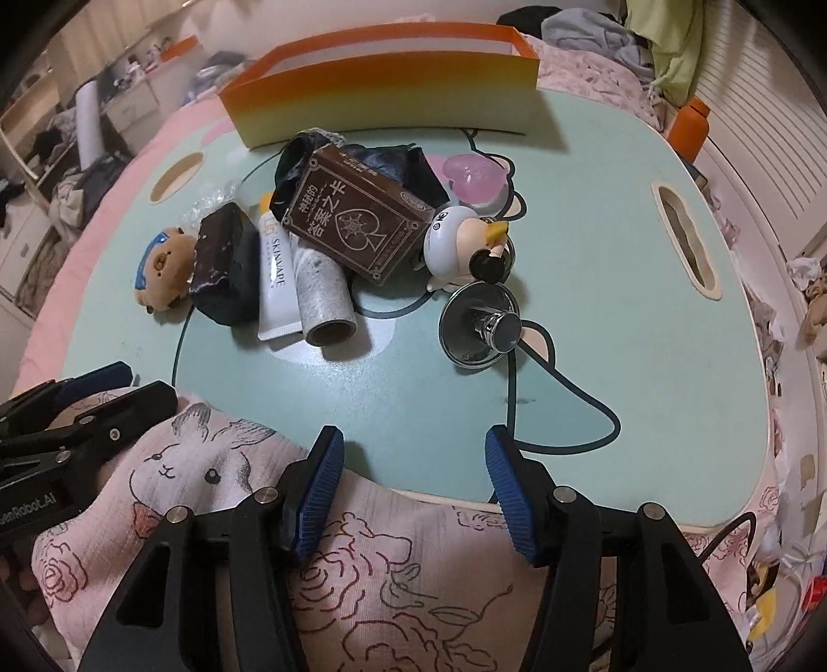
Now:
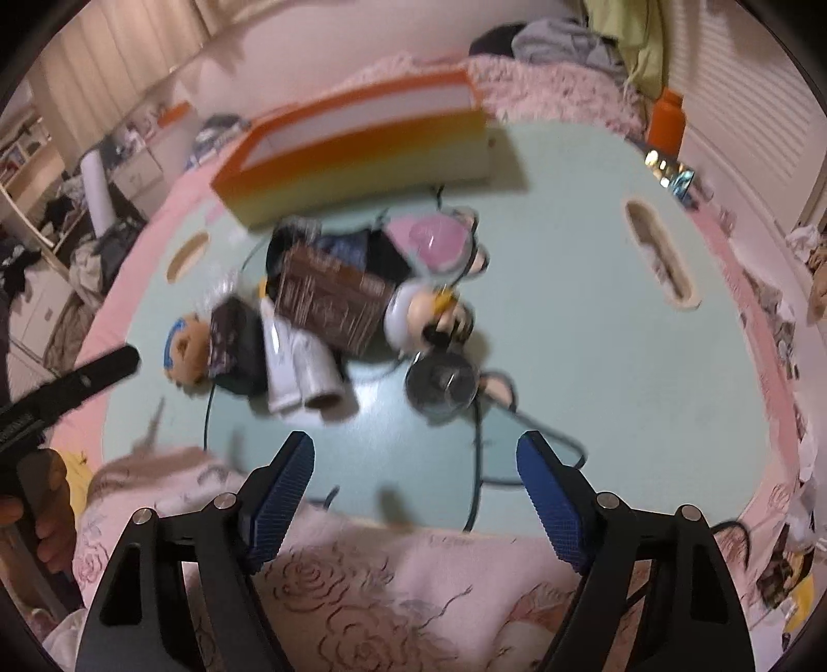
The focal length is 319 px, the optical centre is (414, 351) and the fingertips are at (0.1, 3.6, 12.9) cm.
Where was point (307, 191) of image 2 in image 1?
[329, 111]
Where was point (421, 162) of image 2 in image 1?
[464, 99]
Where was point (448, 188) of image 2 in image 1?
[481, 135]
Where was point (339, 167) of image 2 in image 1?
[373, 89]
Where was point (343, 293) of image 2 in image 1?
[378, 203]
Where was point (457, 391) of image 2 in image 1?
[501, 334]
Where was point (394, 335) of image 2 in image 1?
[437, 258]
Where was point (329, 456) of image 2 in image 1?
[329, 401]
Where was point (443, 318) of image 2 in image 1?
[497, 247]
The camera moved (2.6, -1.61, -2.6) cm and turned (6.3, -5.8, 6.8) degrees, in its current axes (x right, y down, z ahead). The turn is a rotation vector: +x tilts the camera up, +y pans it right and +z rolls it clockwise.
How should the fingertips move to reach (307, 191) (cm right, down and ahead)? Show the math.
Same point in image 1: (329, 111)
Lens distortion: too large to triangulate
Depth by eye ≈ 22.5 cm
Right of the camera ≈ -8.7 cm
Down from the camera ≈ -13.0 cm
From the fingertips = (right, down, depth) − fingertips = (-8.7, -13.0, 22.5) − (0.1, 3.6, 12.9) = (-8.8, -16.6, 9.6) cm
Between the fingers? no
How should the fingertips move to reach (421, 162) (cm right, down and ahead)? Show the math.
Same point in image 1: (464, 99)
Lens distortion: significant, but it mostly cancels in the depth
With the camera's turn undone = (464, 99) rotated by (-6.3, 5.8, -6.8) degrees = (466, 143)
Disparity in x = 466 − 421 = 45 px
Pixels from centre = 466 − 414 = 52 px
Depth = (focal length × move right − pixels from centre × move ahead) ÷ disparity = (319 × 2.6 − 52 × (-2.6)) ÷ 45 = (829.4 − (-135.2)) ÷ 45 = 964.6 ÷ 45 = 21.4 cm
Right of the camera ≈ 0.5 cm
Down from the camera ≈ -14.5 cm
From the fingertips = (right, down, depth) − fingertips = (0.5, -14.5, 21.4) − (0.1, 3.6, 12.9) = (0.4, -18.1, 8.5) cm
Between the fingers? no
